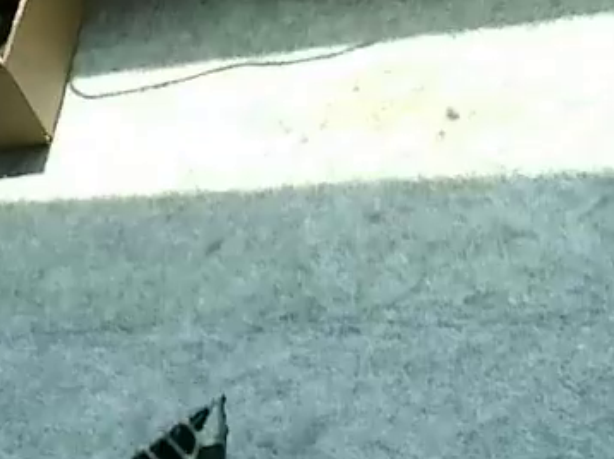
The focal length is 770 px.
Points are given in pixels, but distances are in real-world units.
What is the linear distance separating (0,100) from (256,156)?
0.384ft

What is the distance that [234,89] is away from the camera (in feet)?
1.185

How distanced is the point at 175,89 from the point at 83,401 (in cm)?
16.0

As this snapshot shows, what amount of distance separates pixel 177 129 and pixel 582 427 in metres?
0.210

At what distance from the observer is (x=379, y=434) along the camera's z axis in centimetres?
24.9

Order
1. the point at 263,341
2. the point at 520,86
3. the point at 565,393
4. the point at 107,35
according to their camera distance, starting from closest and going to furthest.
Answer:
the point at 565,393
the point at 263,341
the point at 520,86
the point at 107,35

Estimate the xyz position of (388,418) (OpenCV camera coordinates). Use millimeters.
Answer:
(27, 62, 252)

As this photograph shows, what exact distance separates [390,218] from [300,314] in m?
0.053

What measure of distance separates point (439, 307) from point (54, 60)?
0.718 ft

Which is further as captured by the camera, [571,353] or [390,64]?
[390,64]

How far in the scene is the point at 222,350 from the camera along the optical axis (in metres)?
0.278

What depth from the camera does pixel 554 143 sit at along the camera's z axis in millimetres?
312

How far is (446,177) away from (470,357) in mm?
80

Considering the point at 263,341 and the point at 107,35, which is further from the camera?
the point at 107,35

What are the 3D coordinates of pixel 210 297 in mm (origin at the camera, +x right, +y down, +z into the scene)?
(-37, 26, 293)

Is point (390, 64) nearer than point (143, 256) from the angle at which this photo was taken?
No

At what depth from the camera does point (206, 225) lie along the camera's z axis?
0.315 meters

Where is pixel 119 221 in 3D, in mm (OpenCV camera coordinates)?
(-79, -3, 324)

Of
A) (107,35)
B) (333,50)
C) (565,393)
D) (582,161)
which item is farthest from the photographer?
(107,35)

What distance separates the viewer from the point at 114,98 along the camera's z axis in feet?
1.218

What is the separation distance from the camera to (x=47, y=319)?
0.981ft

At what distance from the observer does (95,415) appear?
27.0cm

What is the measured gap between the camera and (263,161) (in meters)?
0.332
